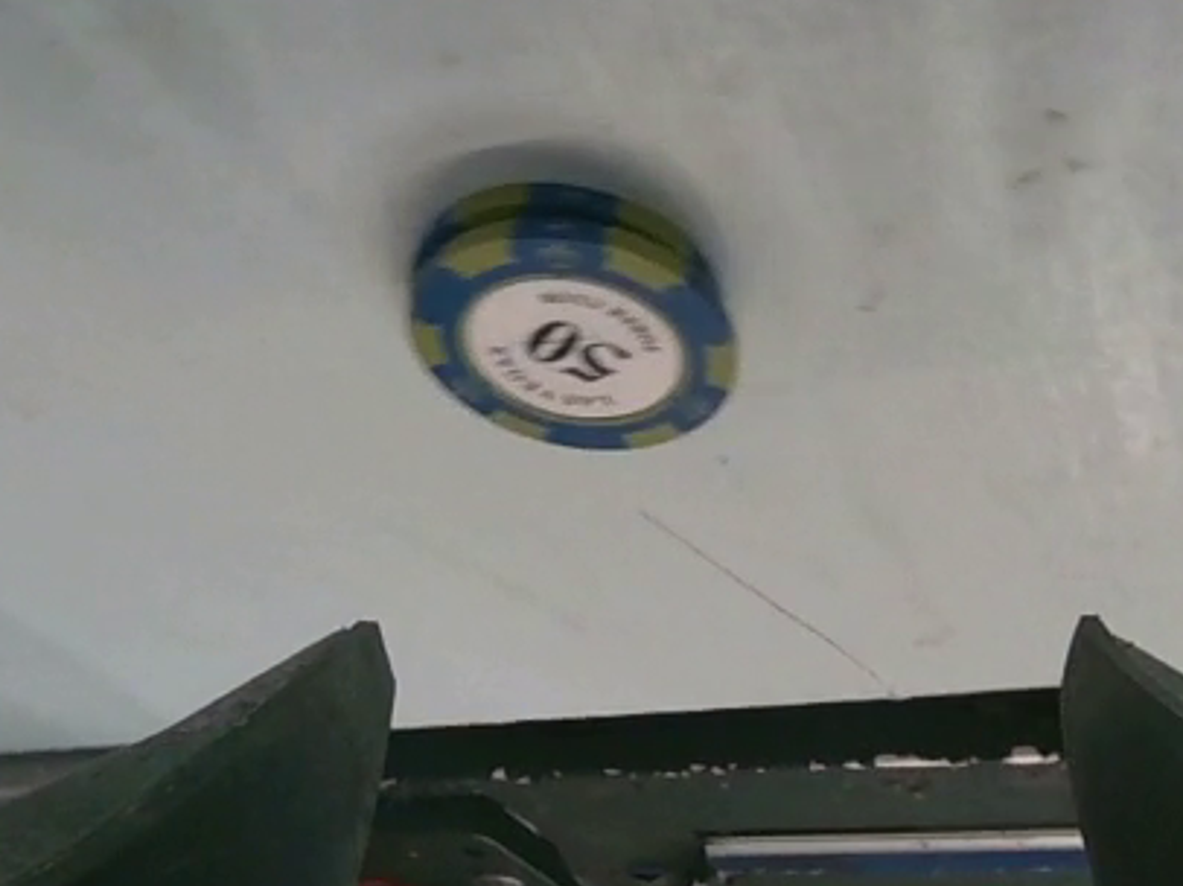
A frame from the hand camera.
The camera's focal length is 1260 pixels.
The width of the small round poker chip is 0.038m.
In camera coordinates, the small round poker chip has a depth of 0.149m.
